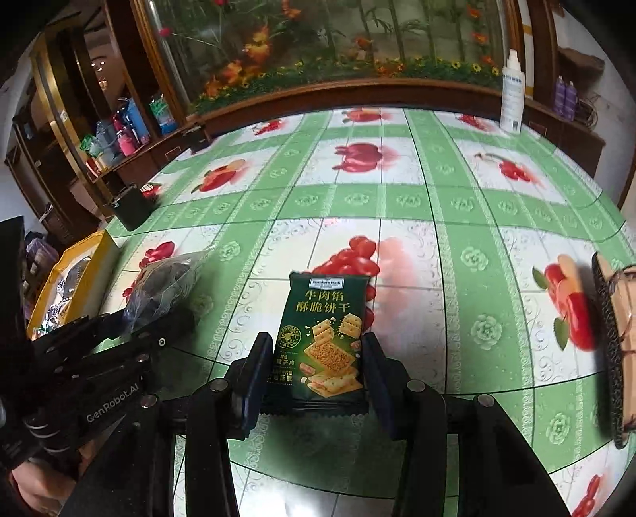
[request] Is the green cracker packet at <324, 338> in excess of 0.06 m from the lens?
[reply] Yes
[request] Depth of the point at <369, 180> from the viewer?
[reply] 0.240 m
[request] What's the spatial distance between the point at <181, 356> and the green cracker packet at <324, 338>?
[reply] 0.113 m
